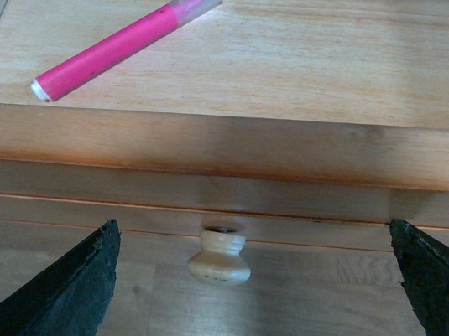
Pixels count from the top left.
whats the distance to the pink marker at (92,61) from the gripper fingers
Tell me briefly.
roughly 14.4 centimetres
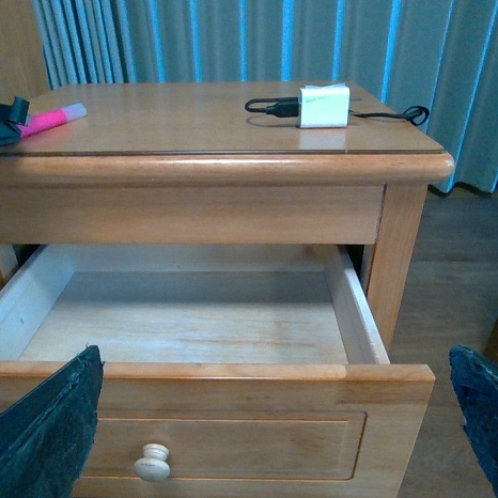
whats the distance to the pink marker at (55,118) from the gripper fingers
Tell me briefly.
roughly 43.7 centimetres
